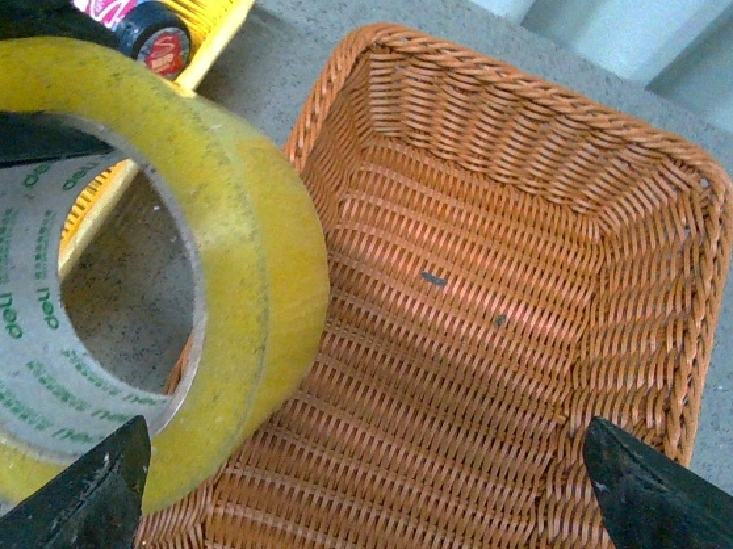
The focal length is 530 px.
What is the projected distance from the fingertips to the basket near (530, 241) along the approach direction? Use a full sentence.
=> The forward offset of the basket near (530, 241) from the gripper's fingertips along the tool axis is 235 mm.
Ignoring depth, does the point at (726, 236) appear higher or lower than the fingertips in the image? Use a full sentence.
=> In the image, the point at (726, 236) appears higher than the fingertips.
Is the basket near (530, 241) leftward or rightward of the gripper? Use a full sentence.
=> The side of the gripper that the basket near (530, 241) is on is the right.
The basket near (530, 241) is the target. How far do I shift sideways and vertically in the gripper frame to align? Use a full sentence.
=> To center the basket near (530, 241) on the tool axis, the gripper moves 129 mm to the right and 57 mm down.
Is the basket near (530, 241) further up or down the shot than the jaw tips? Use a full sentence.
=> The basket near (530, 241) is further up in the shot.
